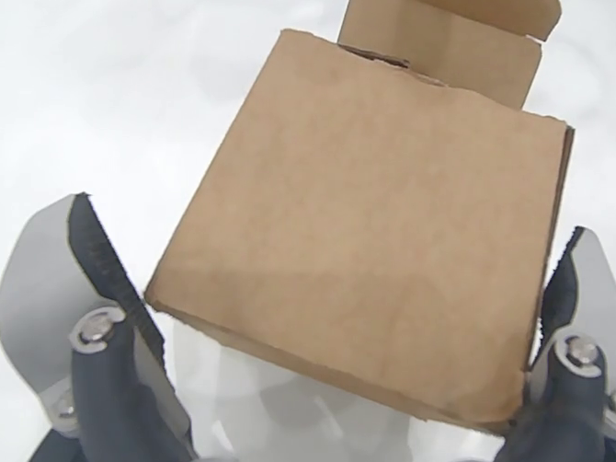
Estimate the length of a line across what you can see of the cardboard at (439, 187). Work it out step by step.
Real span ≈ 8.0 cm
Edge pixels: (238, 113), (551, 229)
Span in pixels = √((551 − 238)² + (229 − 113)²) = 334 px
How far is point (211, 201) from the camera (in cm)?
9.7
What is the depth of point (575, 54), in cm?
22.9
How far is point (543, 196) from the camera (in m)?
0.105
